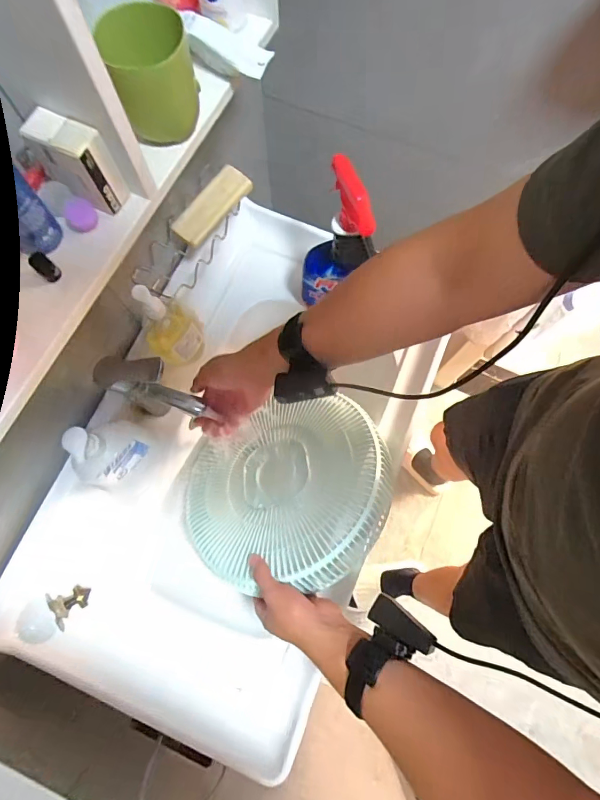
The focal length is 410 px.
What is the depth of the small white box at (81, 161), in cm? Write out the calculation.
Opposite edges: (24, 122), (130, 192)
Actual size ~ 10.8 cm
Apparent size = sqrt((130 - 24)**2 + (192 - 122)**2) = 127 px
Distance from the camera = focal length * actual size / apparent size = 410 * 10.8 / 127 = 34.9 cm
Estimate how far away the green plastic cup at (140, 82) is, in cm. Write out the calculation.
Opposite edges: (127, 2), (186, 141)
Actual size ~ 13.4 cm
Apparent size = sqrt((186 - 127)**2 + (141 - 2)**2) = 151 px
Distance from the camera = focal length * actual size / apparent size = 410 * 13.4 / 151 = 36.4 cm
